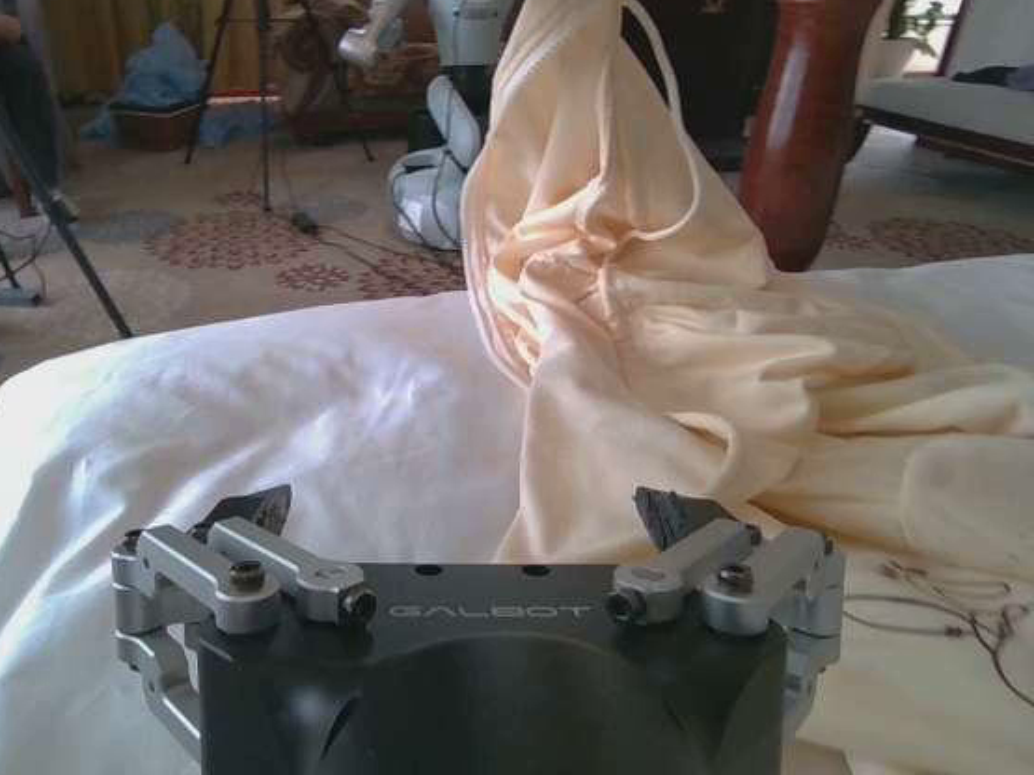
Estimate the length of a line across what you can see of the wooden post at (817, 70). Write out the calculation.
Real span ~ 7.7 cm
Opposite edges: (773, 61), (855, 79)
Span in pixels = sqrt((855 - 773)**2 + (79 - 61)**2) = 84 px
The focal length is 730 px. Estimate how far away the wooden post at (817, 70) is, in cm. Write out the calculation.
Depth = focal length * real span / span in pixels = 730 * 7.7 / 84 = 66.9 cm
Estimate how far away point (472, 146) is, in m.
2.118
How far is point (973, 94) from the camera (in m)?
2.989
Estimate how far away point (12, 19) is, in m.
2.306
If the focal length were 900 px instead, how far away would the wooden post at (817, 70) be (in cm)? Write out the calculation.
Depth = focal length * real span / span in pixels = 900 * 7.7 / 84 = 82.5 cm
